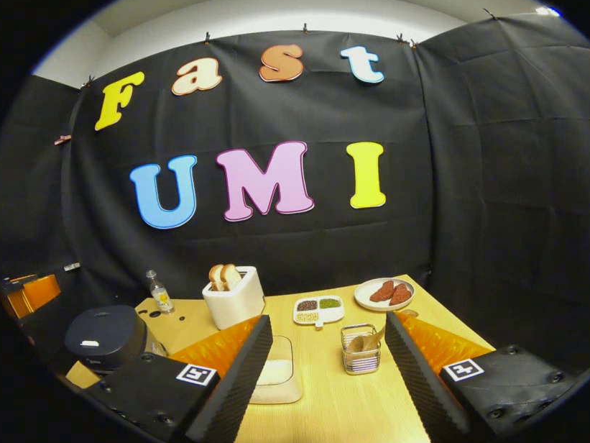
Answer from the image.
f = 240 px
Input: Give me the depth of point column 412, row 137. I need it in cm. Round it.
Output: Approximately 98 centimeters
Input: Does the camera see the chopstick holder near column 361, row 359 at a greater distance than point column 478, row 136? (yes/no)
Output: No
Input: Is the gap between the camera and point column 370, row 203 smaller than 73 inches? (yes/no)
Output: Yes
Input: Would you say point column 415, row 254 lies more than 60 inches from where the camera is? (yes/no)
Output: No
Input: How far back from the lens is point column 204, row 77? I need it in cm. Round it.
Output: Approximately 85 centimeters
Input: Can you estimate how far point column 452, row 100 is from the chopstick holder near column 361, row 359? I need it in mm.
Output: Approximately 1277 millimeters
